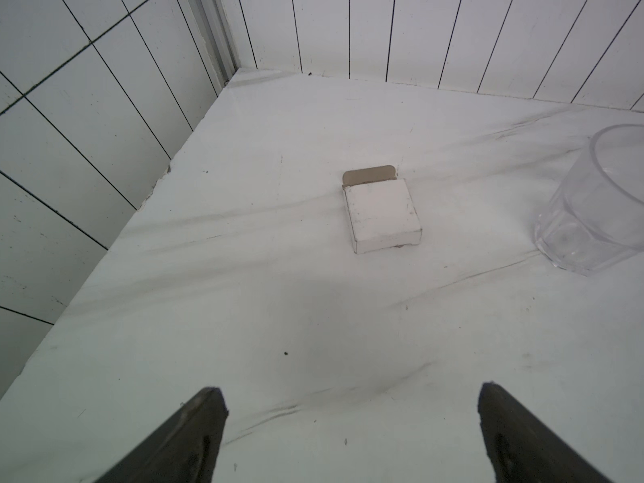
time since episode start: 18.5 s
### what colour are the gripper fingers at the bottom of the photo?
black

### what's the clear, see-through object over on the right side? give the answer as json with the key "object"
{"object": "cup"}

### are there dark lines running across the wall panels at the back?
yes, the back wall has dark lines on it.

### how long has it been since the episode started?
18.5 seconds

### What's the depth of the white carton at pixel (382, 216) in this frame? In cm, please.
23.5

